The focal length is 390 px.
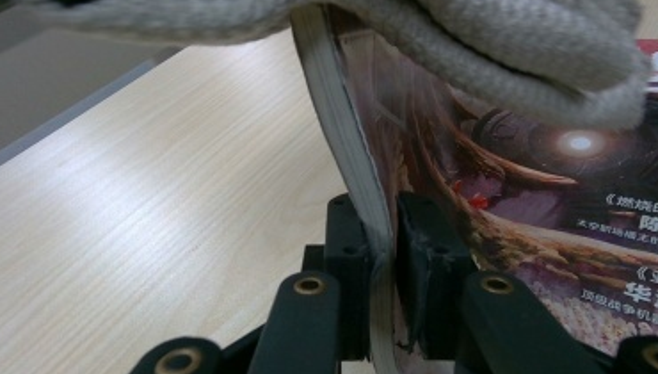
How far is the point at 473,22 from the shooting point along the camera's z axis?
6.7 centimetres

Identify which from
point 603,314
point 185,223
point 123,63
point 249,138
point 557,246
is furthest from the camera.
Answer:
point 123,63

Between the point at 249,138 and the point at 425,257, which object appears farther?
the point at 249,138

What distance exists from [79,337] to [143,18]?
8.15 inches

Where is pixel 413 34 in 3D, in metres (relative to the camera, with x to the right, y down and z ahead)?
(0.016, -0.028, 0.072)

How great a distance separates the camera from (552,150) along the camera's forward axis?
7.54 inches

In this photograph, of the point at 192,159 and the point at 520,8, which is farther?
the point at 192,159

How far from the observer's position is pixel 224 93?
36.5 centimetres

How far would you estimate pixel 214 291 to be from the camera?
0.202 metres

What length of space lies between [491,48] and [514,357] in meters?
0.052

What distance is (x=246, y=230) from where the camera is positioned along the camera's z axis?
0.742 ft

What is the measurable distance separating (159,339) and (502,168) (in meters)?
0.192

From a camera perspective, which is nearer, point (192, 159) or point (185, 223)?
point (185, 223)

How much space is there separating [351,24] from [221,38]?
2.7cm

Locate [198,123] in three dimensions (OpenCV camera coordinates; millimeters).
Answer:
(-111, -54, 337)

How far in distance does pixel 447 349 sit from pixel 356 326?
0.019 meters

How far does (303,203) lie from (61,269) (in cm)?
16.4

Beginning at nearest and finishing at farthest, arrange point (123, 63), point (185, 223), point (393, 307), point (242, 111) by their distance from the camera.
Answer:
point (393, 307) → point (185, 223) → point (242, 111) → point (123, 63)

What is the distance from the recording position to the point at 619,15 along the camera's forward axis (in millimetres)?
69

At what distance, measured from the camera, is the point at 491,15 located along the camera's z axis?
0.217 feet

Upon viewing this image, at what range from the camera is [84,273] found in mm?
243

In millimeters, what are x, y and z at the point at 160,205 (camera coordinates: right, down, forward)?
(-115, 13, 270)

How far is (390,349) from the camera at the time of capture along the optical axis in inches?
3.63
